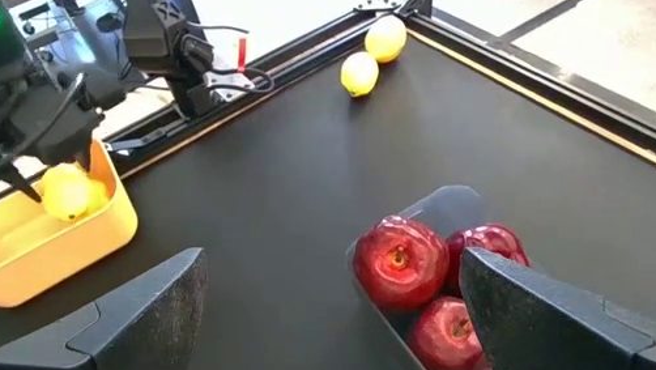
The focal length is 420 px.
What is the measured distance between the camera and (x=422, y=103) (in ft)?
1.960

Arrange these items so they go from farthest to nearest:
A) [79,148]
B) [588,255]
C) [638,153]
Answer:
[638,153] > [588,255] > [79,148]

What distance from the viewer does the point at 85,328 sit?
0.062 meters

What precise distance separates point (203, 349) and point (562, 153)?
1.489 ft

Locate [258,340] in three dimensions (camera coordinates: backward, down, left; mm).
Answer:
(-407, 152, 69)

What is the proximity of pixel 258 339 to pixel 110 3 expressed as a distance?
9.294ft

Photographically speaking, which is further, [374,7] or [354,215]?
[374,7]

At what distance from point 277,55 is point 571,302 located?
2.222 ft

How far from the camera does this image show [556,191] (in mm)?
476

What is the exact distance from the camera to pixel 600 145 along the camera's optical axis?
50.9cm

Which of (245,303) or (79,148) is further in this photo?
(245,303)

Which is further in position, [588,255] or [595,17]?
[595,17]

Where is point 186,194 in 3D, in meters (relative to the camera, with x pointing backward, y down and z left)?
(-0.548, 0.012, 0.186)

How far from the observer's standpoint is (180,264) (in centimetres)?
9.1

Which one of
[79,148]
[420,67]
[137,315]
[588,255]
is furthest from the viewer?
[420,67]

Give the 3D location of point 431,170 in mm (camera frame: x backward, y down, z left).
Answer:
(-517, -17, -123)

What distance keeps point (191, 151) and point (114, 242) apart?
0.573 feet

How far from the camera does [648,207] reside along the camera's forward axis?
1.481 feet

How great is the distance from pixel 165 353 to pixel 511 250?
1.052ft

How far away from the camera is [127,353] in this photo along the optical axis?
6.4 cm

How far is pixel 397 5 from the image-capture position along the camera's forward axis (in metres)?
0.732

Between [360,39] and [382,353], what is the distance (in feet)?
1.671

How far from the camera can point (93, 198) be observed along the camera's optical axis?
0.501 meters
